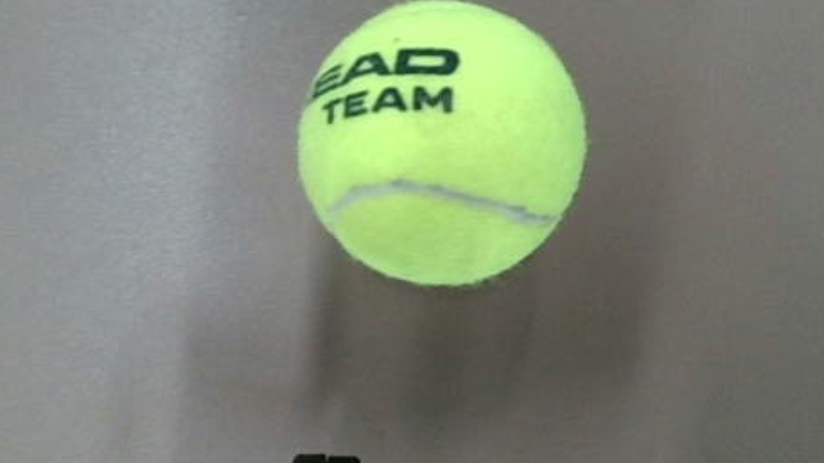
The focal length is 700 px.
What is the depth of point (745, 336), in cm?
20.6
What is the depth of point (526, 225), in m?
0.15
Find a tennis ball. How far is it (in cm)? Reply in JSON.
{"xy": [444, 124], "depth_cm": 13.5}
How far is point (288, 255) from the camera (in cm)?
19.5
